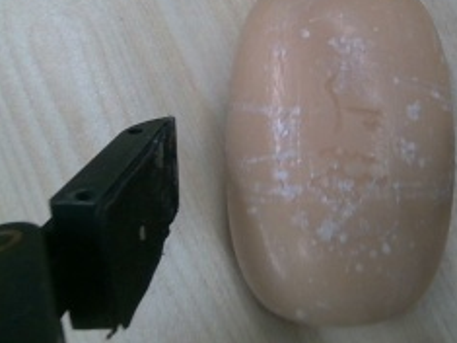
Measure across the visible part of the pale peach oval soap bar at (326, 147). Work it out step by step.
Physical size ~ 5.7 cm
Opposite edges: (226, 147), (452, 147)
Size in the image = 452 - 226 = 226 px
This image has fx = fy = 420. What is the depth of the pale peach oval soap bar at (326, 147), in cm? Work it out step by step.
Distance = focal length * physical size / size in the image = 420 * 5.7 / 226 = 10.6 cm
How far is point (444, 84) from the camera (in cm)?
10.8
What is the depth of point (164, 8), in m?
0.128
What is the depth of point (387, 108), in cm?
10.2
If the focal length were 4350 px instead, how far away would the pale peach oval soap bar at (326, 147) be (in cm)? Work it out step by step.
Distance = focal length * physical size / size in the image = 4350 * 5.7 / 226 = 109.7 cm
